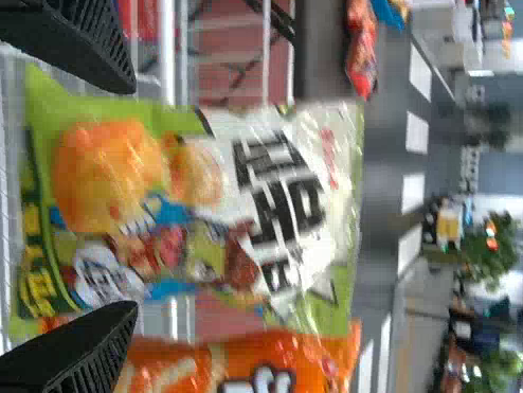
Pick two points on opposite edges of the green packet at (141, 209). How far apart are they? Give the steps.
Real size ~ 20.9 cm
Edge pixels: (22, 202), (358, 223)
Apparent size = sqrt((358 - 22)**2 + (223 - 202)**2) = 337 px
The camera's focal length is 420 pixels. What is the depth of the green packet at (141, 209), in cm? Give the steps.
Distance = focal length * real size / apparent size = 420 * 20.9 / 337 = 26.0 cm
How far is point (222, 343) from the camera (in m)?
0.29
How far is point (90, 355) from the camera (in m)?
0.12
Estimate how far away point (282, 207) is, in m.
0.27
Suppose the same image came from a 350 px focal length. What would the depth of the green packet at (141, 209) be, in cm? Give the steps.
Distance = focal length * real size / apparent size = 350 * 20.9 / 337 = 21.7 cm
